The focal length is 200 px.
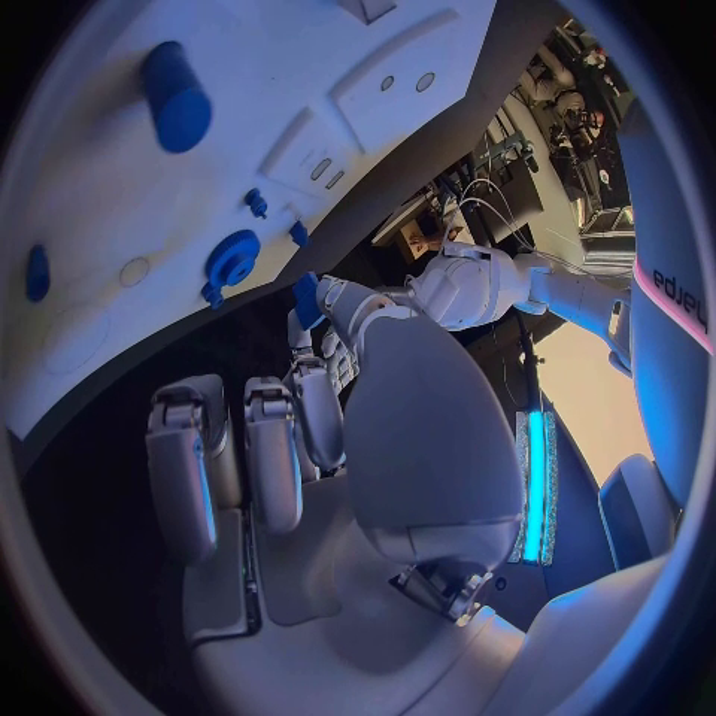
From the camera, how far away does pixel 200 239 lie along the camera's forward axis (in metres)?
0.124

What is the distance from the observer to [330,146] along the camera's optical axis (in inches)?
5.33

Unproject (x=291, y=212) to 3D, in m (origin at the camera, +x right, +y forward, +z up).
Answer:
(-0.070, 0.202, 0.134)

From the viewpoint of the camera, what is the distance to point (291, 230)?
234 millimetres

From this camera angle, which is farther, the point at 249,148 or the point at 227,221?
the point at 227,221

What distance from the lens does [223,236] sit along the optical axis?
0.479 ft

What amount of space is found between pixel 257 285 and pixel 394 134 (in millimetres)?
269

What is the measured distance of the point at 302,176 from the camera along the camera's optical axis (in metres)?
0.148

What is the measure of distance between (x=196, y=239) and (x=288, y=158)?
0.287 ft

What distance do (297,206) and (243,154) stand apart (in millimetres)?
112

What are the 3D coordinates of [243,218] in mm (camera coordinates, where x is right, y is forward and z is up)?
(-98, 150, 101)

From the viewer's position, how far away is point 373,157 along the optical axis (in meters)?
0.197

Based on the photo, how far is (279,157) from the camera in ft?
0.364

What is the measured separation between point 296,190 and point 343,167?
2.15 inches

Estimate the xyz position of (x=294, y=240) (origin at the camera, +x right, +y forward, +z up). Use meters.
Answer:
(-0.075, 0.238, 0.122)

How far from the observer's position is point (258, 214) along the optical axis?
0.137 meters

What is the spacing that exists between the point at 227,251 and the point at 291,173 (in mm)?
79

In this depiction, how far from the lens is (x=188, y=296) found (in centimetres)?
16.6
